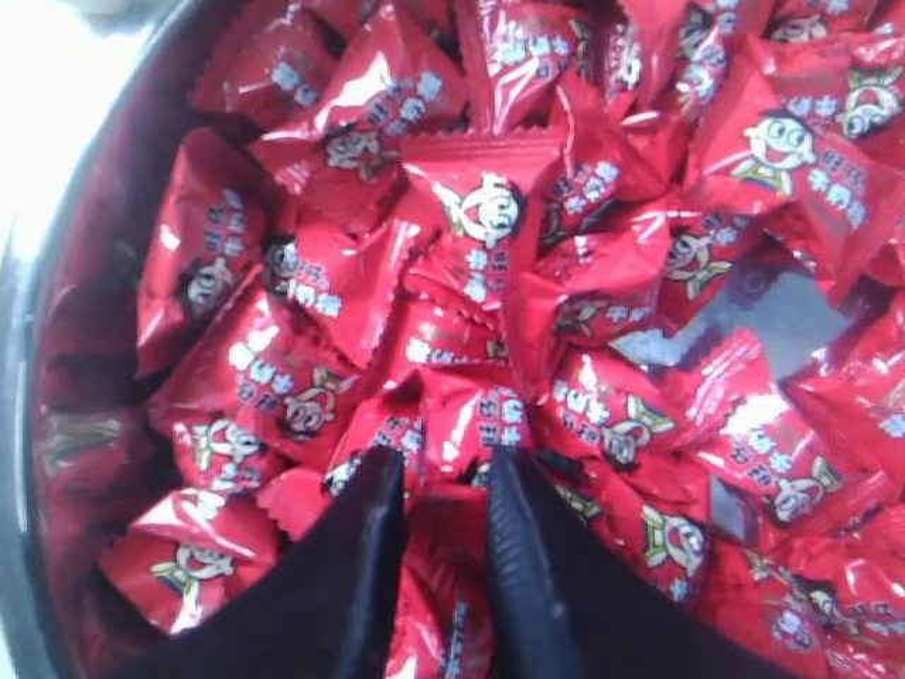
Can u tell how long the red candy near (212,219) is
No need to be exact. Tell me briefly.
Roughly 42 millimetres.
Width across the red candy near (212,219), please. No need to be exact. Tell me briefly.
About 18 millimetres across.
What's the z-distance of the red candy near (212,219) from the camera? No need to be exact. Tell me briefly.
131 millimetres or so.
